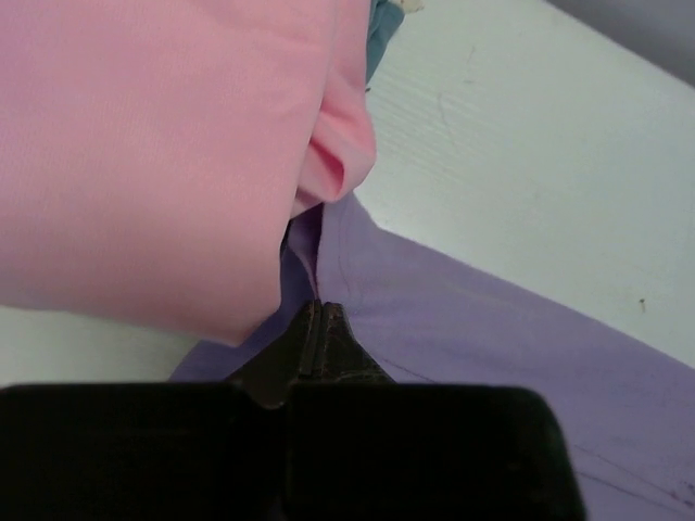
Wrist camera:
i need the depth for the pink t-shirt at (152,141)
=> 4.9 in
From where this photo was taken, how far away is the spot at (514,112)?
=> 11.3 in
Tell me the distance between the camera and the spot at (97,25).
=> 4.8 in
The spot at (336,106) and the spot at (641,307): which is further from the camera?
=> the spot at (641,307)
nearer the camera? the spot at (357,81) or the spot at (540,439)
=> the spot at (540,439)
